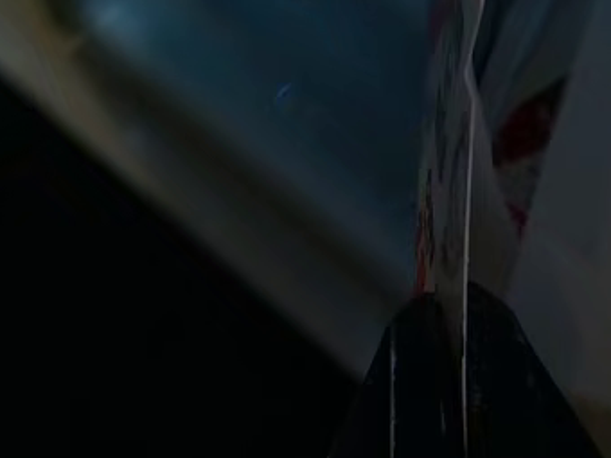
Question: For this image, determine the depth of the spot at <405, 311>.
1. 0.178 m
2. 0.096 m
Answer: 2.

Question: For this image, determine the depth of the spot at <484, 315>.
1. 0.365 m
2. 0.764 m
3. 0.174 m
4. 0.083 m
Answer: 4.

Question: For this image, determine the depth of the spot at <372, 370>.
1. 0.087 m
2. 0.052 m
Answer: 1.

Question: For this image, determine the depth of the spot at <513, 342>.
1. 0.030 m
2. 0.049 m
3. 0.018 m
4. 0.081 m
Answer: 4.

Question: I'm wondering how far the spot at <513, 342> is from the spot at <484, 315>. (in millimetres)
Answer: 4 mm

